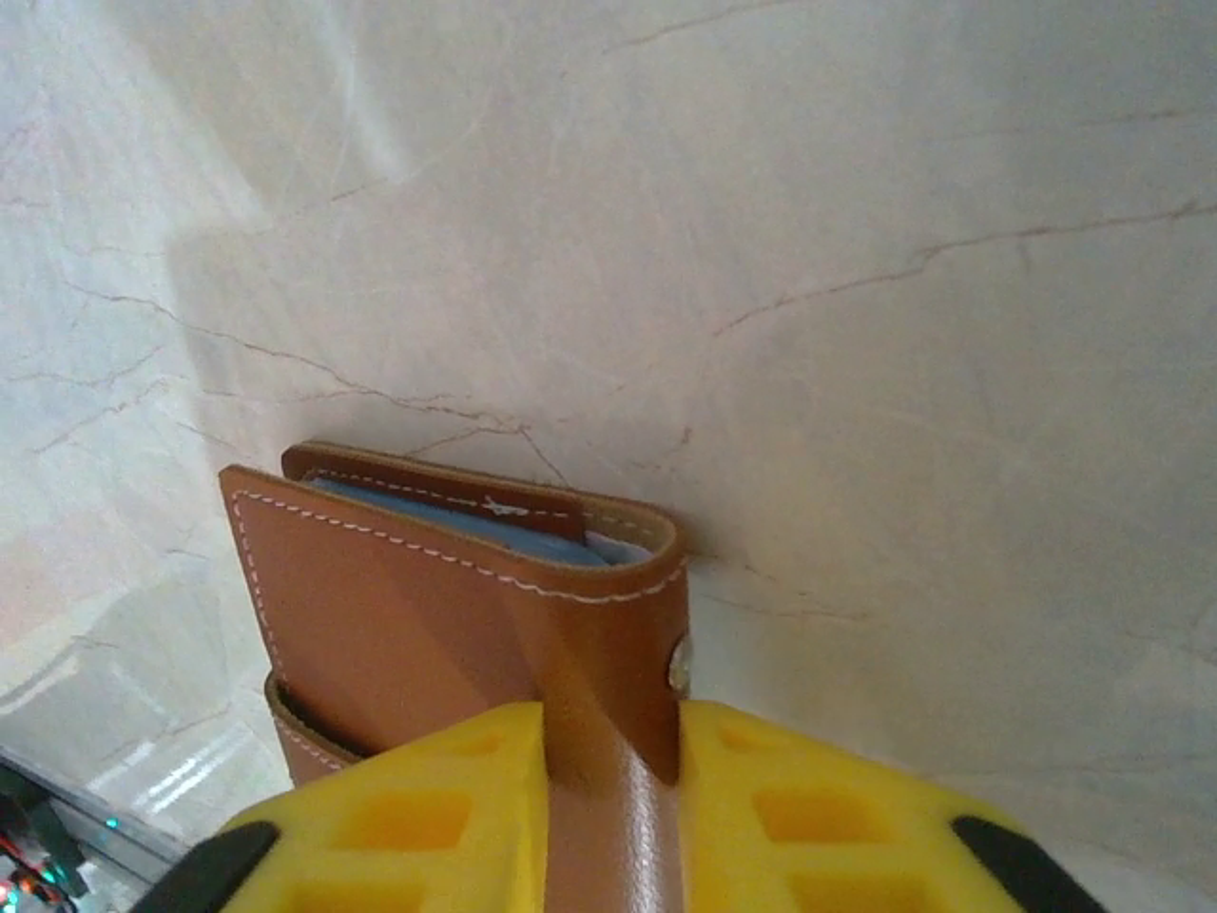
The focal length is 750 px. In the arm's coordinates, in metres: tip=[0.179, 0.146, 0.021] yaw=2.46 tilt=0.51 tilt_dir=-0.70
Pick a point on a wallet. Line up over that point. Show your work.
Wallet: pixel (424, 594)
Where the gripper would land: (611, 741)
Gap right in the image ≈ -0.025 m
Gap up in the image ≈ 0.016 m
Image right, in the arm's axes = (cos(yaw), sin(yaw)) = (cos(2.46), sin(2.46)) = (-0.777, 0.630)
Image up, in the arm's axes = (-sin(yaw), cos(yaw)) = (-0.630, -0.777)
Move = gap right · image right + gap up · image up = -0.025 · (-0.777, 0.630) + 0.016 · (-0.630, -0.777) = (0.009, -0.028) m
Target = tip + move = (0.179, 0.146) + (0.009, -0.028) = (0.188, 0.118) m
Distance to move = √(0.009² + (-0.028)²) = 0.029 m
Already lined up (within 0.02 m)? 0.029 ≥ 0.02, so no
